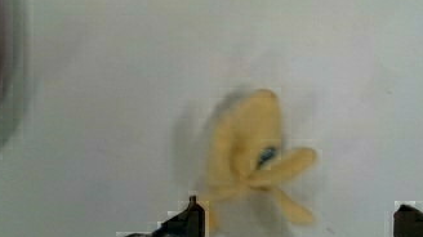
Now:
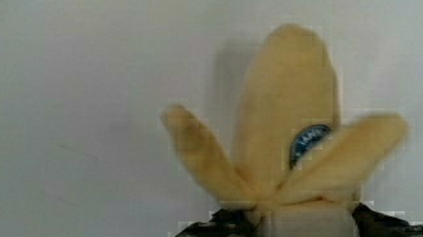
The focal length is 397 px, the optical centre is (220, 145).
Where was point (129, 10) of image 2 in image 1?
[185, 55]
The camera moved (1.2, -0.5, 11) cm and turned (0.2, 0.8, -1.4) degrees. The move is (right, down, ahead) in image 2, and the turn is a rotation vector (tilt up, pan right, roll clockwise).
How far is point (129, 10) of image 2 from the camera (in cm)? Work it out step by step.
Same point in image 1: (185, 55)
Lens distortion: small
Corrected for the turn = (185, 55) rotated by (-0.2, -0.8, 1.4) degrees = (182, 55)
Disparity in x = 182 - 129 = 53 px
Pixels from centre = 182 - 220 = -38 px
Depth = (focal length * move right - pixels from centre * move ahead) / disparity = (397 * 1.2 - (-38) * 11) / 53 = (476.4 - (-418)) / 53 = 894.4 / 53 = 16.9 cm
